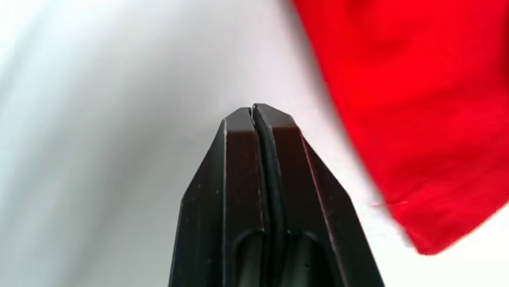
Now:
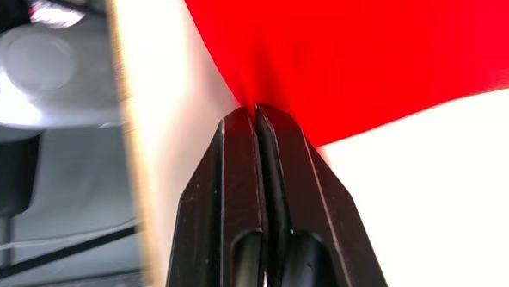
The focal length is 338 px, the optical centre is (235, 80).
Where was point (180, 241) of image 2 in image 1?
on the gripper
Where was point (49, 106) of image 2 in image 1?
out of view
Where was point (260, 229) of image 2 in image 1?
on the gripper
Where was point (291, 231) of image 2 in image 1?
on the gripper
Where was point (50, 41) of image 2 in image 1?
out of view
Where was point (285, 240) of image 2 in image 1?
on the gripper
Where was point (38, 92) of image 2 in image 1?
out of view
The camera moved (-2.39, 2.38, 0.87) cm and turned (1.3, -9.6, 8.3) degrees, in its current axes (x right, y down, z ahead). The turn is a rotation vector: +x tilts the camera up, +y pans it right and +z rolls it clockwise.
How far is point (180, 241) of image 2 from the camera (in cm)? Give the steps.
Match in image 1: it moves with the camera, so can't triangulate
Depth by eye ~ 5.7 cm
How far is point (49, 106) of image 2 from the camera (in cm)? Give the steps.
Match in image 1: out of view, so can't triangulate
Depth by eye ~ 28.4 cm
